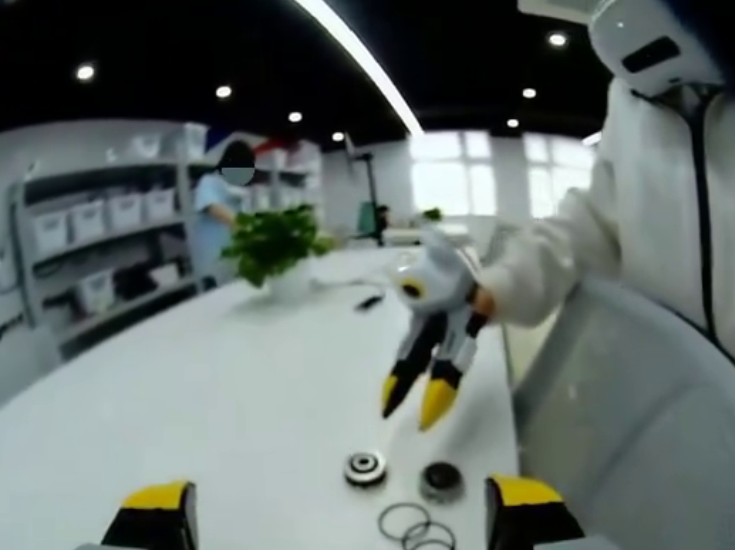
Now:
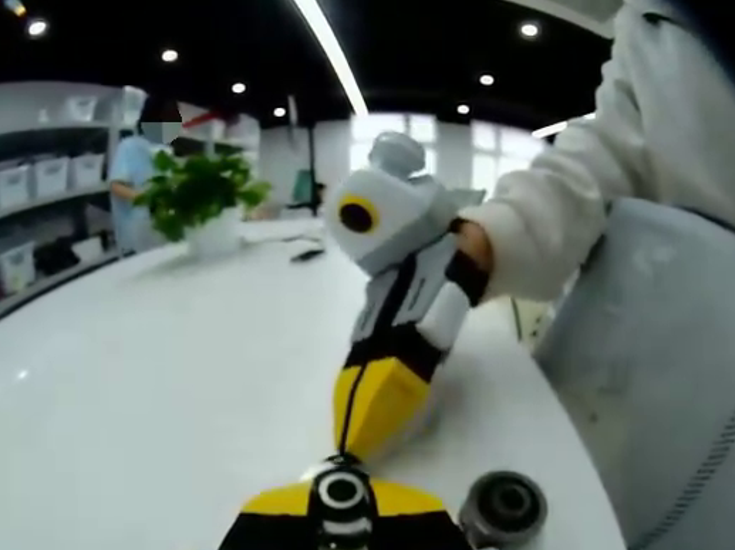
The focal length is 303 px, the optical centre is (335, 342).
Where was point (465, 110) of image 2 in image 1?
[515, 123]
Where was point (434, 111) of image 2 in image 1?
[486, 127]
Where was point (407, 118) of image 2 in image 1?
[461, 135]
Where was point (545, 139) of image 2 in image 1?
[593, 147]
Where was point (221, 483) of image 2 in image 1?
[306, 459]
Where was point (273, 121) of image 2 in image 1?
[332, 145]
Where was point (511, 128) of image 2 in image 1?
[561, 138]
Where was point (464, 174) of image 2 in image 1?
[520, 187]
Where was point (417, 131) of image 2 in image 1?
[472, 147]
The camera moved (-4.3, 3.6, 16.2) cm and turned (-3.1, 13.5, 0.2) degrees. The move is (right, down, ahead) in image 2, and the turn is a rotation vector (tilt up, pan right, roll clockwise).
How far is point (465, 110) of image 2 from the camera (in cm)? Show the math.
In image 1: (515, 123)
Lens distortion: too large to triangulate
Estimated depth: about 342.1 cm
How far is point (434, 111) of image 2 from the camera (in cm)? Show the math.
In image 1: (486, 127)
Lens distortion: too large to triangulate
Estimated depth: about 369.5 cm
